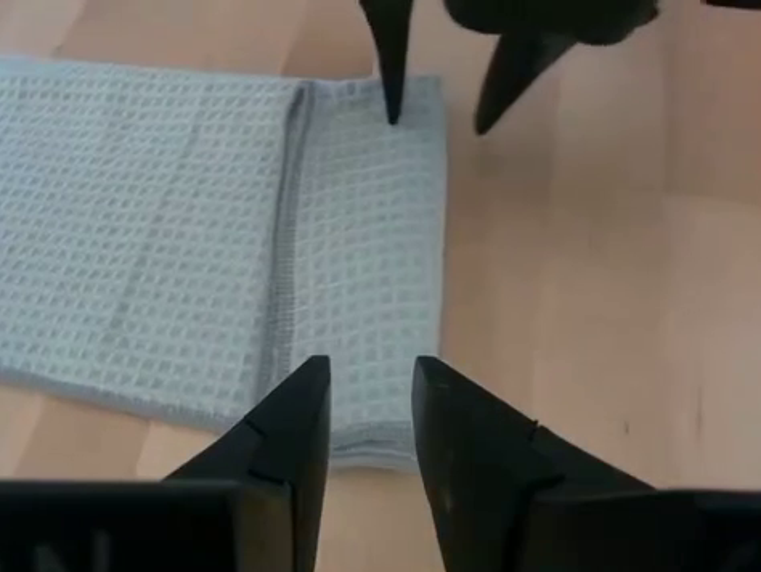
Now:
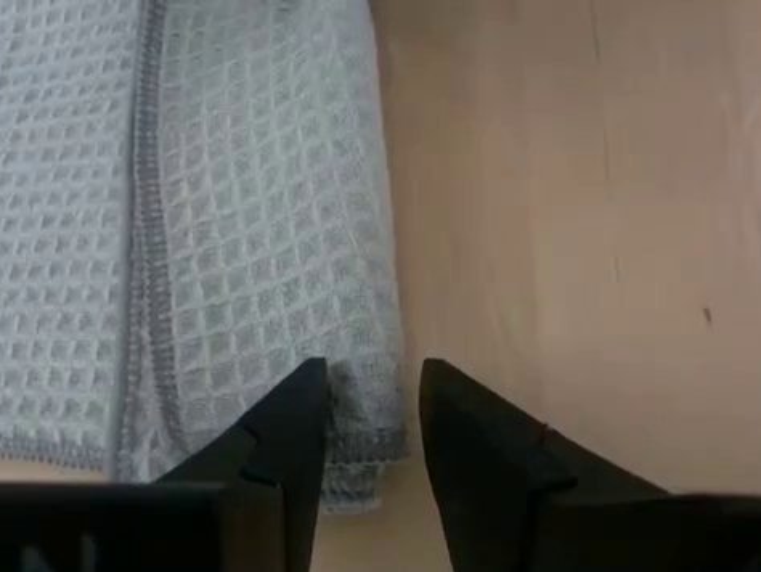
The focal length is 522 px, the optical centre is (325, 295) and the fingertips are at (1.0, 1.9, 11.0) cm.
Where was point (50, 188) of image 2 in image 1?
[215, 247]
